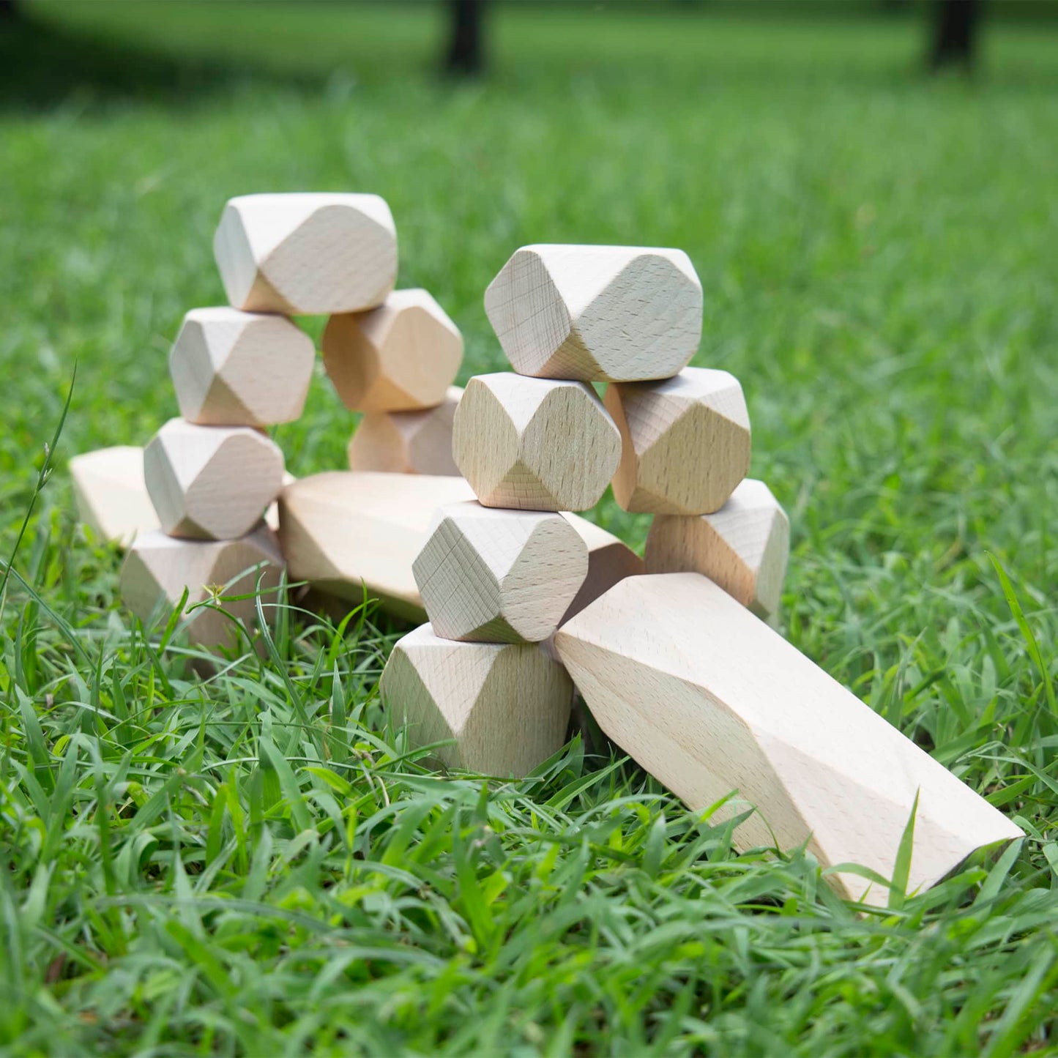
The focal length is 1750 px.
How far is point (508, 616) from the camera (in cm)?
59.8
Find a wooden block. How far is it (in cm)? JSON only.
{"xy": [767, 732], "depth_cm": 58.1}
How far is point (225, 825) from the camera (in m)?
0.576
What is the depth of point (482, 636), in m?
0.610
